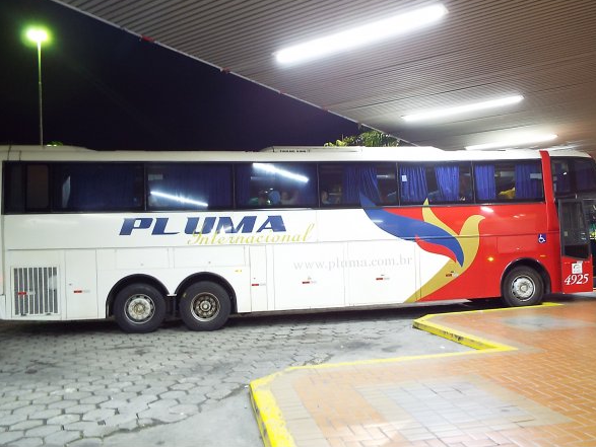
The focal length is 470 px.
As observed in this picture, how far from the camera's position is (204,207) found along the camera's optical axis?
9463 mm

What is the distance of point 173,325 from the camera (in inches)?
398

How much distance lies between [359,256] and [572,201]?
17.4ft

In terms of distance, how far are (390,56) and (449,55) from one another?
4.31 ft

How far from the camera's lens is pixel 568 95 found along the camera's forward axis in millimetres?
13226

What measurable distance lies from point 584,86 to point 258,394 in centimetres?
1238

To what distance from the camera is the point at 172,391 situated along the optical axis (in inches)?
217

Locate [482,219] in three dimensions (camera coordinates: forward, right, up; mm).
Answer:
(10420, 4118, 89)

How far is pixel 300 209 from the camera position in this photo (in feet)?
32.1

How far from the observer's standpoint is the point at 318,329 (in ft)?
30.4

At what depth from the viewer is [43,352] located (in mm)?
7761

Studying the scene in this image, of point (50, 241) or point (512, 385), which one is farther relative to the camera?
point (50, 241)

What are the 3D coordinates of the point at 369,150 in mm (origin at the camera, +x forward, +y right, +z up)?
(10212, 1544, 1585)

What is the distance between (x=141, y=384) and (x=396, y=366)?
3.16 metres

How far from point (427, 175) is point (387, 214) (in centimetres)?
128

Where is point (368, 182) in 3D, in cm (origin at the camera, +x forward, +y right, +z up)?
(1006, 150, 87)

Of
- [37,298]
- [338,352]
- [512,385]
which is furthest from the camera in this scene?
[37,298]

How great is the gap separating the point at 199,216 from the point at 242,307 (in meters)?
2.03

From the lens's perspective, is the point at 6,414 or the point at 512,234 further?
the point at 512,234

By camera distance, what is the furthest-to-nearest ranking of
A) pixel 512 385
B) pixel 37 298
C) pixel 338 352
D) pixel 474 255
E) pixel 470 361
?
1. pixel 474 255
2. pixel 37 298
3. pixel 338 352
4. pixel 470 361
5. pixel 512 385

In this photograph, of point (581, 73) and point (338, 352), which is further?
point (581, 73)

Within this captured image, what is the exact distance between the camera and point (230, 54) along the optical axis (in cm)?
1024

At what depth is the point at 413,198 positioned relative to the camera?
1018cm
